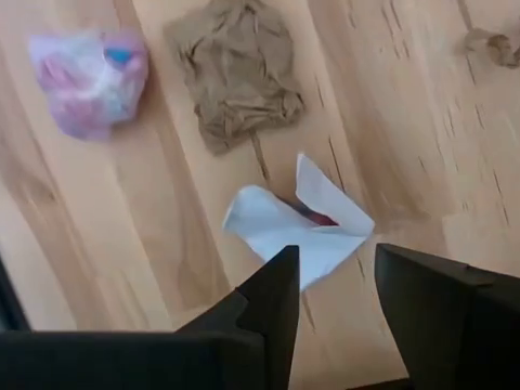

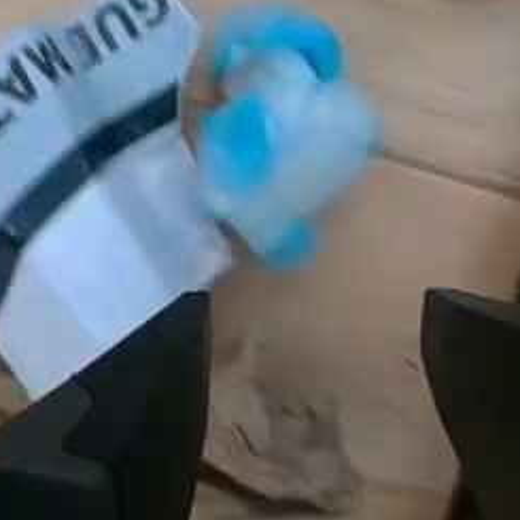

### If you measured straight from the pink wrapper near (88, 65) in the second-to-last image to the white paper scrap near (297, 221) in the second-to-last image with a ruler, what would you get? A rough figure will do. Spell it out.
Five inches.

